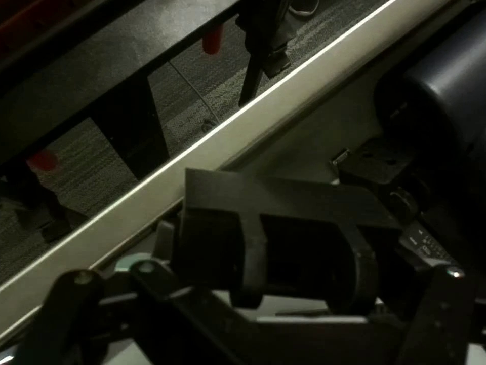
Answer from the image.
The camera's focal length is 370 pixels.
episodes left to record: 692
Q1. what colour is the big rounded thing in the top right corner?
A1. It's black, or very close to it.

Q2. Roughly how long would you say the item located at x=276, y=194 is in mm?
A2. Around 62mm

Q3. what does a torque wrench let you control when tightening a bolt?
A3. How much torque is applied

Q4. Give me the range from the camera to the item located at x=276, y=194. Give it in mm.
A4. Around 138mm

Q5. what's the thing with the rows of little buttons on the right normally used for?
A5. Pressing buttons to control a device

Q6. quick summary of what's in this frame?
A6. A dim view past a dark gripper of a pale diagonal edge, with dark equipment on one side and grey carpet with black supports on the other.

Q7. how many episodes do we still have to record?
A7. 692 episodes

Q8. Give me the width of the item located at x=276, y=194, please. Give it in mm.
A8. Around 45mm

